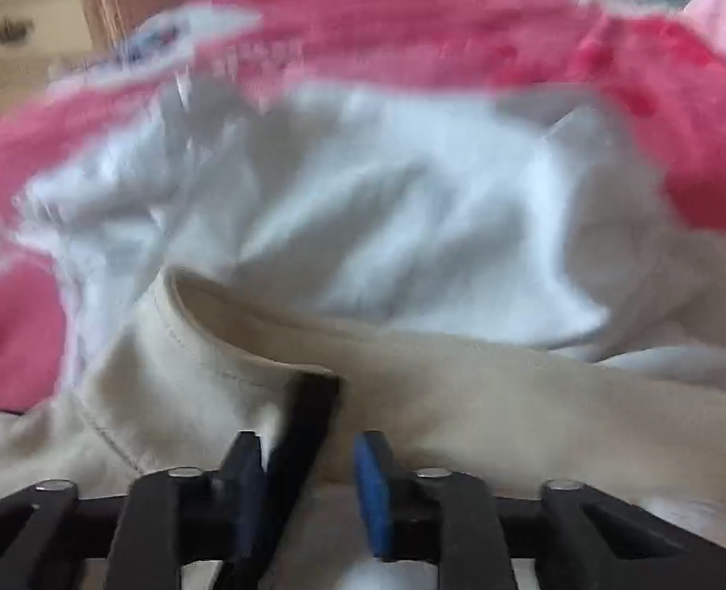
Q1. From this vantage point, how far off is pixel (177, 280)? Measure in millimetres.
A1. It's roughly 184 millimetres from the lens.

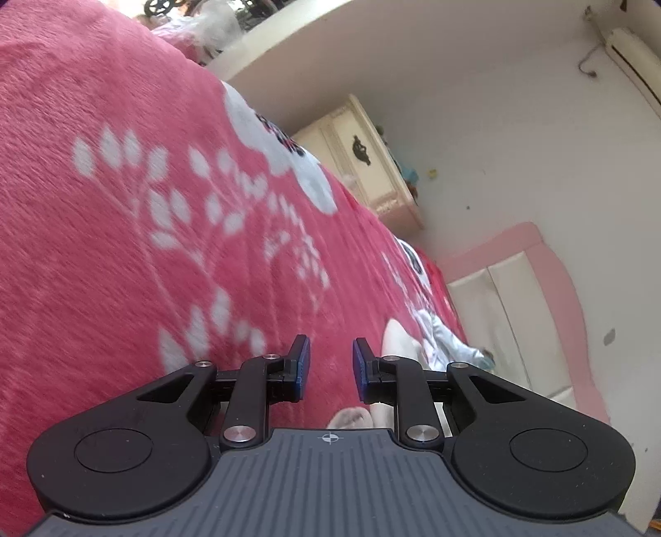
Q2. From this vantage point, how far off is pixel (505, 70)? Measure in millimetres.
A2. It's roughly 1239 millimetres from the lens.

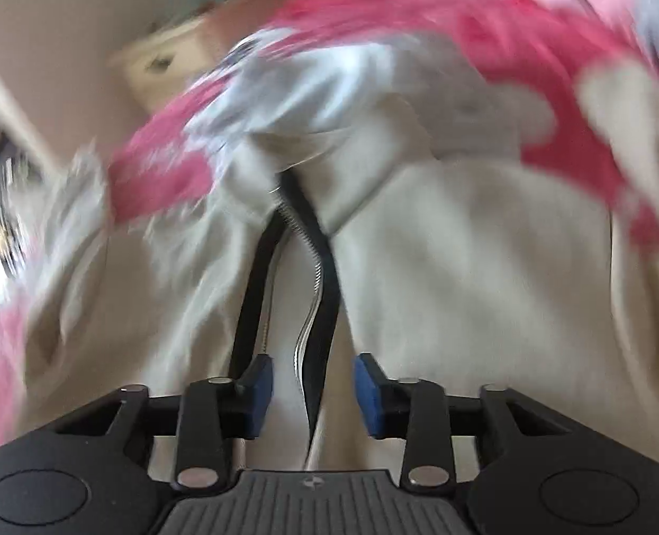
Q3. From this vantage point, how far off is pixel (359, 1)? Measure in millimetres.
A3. It's roughly 621 millimetres from the lens.

